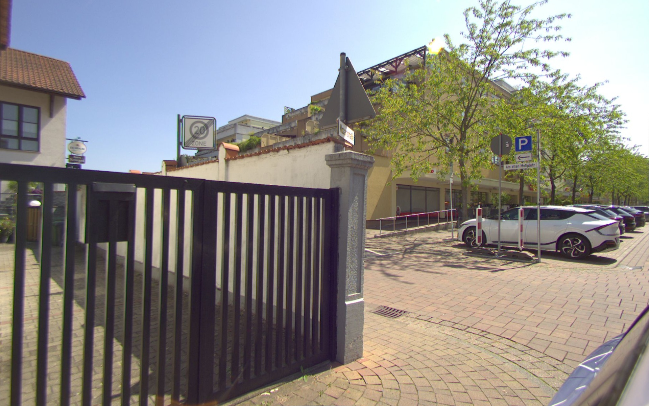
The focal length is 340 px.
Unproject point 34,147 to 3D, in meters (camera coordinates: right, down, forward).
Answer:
(-14.51, -2.55, 17.03)

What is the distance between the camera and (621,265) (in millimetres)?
8987

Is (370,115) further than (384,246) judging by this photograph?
No

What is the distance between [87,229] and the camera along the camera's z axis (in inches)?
68.7

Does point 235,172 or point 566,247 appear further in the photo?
point 566,247

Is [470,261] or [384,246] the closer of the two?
[470,261]

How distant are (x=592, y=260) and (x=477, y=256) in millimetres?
3114

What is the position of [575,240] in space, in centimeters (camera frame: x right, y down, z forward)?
(756, 117, 991)

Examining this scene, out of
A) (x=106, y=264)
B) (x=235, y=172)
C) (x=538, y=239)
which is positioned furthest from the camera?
(x=538, y=239)

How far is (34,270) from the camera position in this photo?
7927 millimetres

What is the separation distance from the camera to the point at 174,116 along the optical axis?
6.62m

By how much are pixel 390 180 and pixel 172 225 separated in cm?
1944

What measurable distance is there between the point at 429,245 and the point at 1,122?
66.1 ft

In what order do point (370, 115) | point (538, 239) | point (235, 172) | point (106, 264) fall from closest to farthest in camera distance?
point (370, 115), point (235, 172), point (106, 264), point (538, 239)

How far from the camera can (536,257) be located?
383 inches

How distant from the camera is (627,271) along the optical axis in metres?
8.04

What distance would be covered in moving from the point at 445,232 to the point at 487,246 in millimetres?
5314

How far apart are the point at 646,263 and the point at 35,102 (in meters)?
25.3

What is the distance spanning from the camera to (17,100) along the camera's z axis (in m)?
16.3

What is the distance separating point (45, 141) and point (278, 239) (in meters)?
18.9

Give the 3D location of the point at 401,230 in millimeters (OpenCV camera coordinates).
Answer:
(4042, 1496, 16741)

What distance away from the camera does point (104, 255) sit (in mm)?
9707

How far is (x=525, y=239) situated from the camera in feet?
35.7
